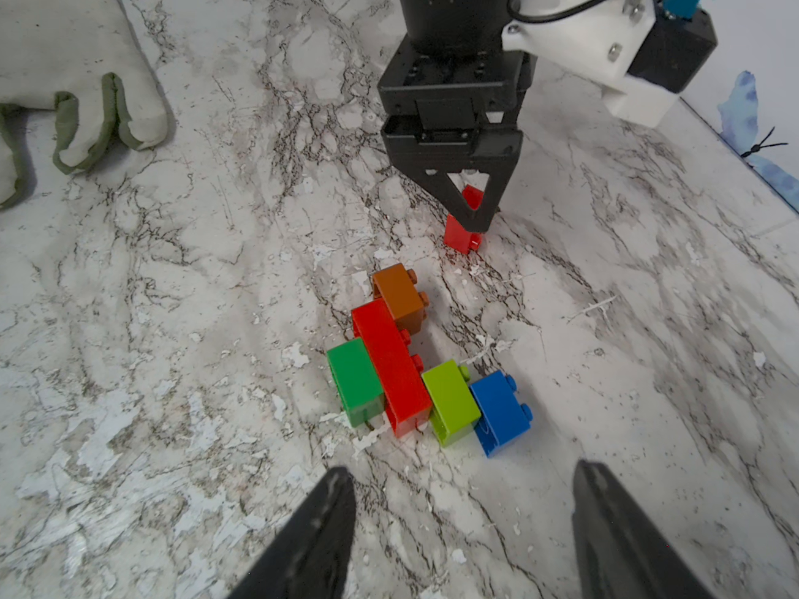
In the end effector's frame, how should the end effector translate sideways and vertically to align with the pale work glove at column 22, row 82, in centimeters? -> Left 32.7 centimeters and up 5.9 centimeters
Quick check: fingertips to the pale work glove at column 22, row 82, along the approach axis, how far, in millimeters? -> 264 millimeters
